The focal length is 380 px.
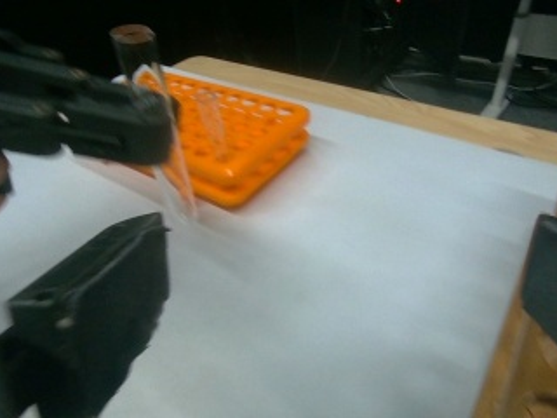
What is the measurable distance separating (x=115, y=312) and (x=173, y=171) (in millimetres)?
124

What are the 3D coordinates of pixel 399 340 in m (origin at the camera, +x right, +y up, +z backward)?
(0.075, -0.081, -0.229)

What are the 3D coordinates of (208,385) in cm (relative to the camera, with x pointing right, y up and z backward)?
(-4.1, -10.4, -22.6)

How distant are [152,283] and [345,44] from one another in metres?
1.623

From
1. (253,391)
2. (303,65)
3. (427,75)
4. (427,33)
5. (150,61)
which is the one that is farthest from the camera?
(427,75)

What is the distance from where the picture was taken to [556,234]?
7.2cm

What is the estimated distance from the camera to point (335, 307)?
0.253 metres

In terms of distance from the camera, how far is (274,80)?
58.1 centimetres

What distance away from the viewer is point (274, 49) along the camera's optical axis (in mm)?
1591

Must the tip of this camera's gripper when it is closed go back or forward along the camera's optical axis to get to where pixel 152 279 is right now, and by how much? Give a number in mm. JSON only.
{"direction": "back", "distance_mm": 32}

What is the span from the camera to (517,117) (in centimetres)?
151.1

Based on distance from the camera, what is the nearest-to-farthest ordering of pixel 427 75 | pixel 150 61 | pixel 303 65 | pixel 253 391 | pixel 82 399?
pixel 82 399
pixel 150 61
pixel 253 391
pixel 303 65
pixel 427 75

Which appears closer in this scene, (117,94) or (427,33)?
(117,94)

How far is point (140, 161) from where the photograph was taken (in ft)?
0.542

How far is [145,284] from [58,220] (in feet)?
1.076

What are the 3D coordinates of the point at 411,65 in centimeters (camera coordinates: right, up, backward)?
(72.3, 77.9, -199.5)

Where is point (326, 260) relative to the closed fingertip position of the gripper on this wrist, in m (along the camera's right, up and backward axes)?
(0.019, -0.032, -0.172)

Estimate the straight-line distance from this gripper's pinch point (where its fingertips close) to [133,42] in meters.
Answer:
0.104

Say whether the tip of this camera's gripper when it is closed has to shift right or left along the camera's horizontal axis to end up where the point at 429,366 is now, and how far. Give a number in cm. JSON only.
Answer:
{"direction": "right", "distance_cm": 7.1}

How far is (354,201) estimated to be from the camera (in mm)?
329

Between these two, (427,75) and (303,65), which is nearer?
(303,65)

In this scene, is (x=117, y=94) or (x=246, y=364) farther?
(x=246, y=364)

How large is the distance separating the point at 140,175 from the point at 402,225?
0.868 feet

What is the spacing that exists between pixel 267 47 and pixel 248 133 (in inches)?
54.97

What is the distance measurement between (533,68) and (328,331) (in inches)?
83.01

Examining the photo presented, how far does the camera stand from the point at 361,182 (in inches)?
13.66

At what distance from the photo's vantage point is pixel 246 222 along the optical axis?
0.326 metres
